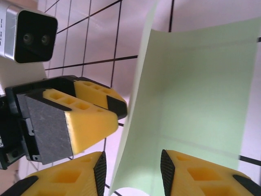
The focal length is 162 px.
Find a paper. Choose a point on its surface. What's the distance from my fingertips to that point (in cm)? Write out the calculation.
Where the fingertips would meet: pixel (134, 159), depth ≈ 9.3 cm
Paper: pixel (204, 81), depth ≈ 16.1 cm
Forward = object depth - fingertip depth = 16.1 - 9.3 = 6.8 cm
Right of the fingertips ≈ 7.2 cm
Down from the fingertips ≈ -5.2 cm
Straight-line distance = sqrt(forward^2 + right^2 + down^2) = sqrt(6.8^2 + 7.2^2 + (-5.2)^2) = 11.2 cm
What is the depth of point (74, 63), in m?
0.363
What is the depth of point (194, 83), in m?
0.167
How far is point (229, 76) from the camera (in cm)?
14.6
